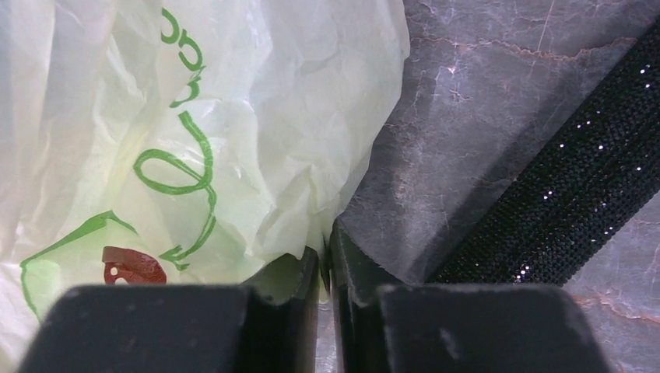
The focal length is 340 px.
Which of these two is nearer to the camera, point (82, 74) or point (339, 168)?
point (339, 168)

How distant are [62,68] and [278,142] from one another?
0.421ft

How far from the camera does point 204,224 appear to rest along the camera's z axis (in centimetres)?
14.5

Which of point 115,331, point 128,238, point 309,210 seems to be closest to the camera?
point 115,331

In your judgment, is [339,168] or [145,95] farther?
[145,95]

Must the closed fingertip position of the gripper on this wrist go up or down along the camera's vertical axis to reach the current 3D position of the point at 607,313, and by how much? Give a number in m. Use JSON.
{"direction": "down", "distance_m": 0.043}

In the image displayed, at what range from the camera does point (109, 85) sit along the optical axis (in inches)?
6.55

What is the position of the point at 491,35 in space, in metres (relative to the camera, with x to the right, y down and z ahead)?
(0.072, -0.068, 0.148)

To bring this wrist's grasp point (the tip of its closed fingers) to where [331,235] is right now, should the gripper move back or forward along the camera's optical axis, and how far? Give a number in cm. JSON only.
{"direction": "back", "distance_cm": 2.6}

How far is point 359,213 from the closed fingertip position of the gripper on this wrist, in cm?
2.3

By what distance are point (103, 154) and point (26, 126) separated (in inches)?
1.82

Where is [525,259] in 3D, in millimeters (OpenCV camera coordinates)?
(79, 29, 133)

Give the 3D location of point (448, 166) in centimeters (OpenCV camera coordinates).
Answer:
(5.6, -1.0, 15.7)

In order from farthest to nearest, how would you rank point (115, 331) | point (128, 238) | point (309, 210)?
1. point (128, 238)
2. point (309, 210)
3. point (115, 331)

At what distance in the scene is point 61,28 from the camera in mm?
165

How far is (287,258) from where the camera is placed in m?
0.097

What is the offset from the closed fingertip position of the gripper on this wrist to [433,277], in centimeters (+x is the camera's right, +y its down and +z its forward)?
(4.9, 2.3, 0.2)

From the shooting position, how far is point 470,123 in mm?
154

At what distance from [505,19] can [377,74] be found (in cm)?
6.6

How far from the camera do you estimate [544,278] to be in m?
0.133

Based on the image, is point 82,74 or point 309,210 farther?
point 82,74

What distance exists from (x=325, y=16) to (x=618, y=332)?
0.196 m

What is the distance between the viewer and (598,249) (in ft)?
0.421

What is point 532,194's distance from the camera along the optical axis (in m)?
0.136

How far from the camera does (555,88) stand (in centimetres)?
14.8

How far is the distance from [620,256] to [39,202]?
0.960 ft

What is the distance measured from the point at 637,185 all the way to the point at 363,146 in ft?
0.331
